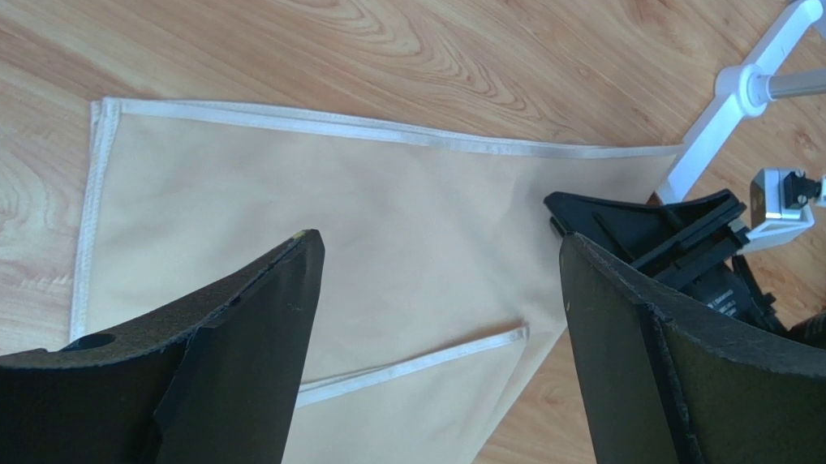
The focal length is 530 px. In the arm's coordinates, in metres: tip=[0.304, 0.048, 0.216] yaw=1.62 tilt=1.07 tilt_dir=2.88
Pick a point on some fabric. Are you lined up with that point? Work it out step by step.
Fabric: pixel (217, 175)
Spot straight below the gripper: (281, 237)
Gap right in the image ≈ -0.039 m
Gap up in the image ≈ 0.037 m
Image right, in the arm's axes = (cos(yaw), sin(yaw)) = (cos(1.62), sin(1.62)) = (-0.049, 0.999)
Image up, in the arm's axes = (-sin(yaw), cos(yaw)) = (-0.999, -0.049)
Move = gap right × image right + gap up × image up = -0.039 × (-0.049, 0.999) + 0.037 × (-0.999, -0.049) = (-0.035, -0.041) m
New position = tip + move = (0.304, 0.048) + (-0.035, -0.041) = (0.269, 0.007) m
Distance to move = √((-0.035)² + (-0.041)²) = 0.054 m
Lined up (within 0.02 m)? 0.054 ≥ 0.02, so no
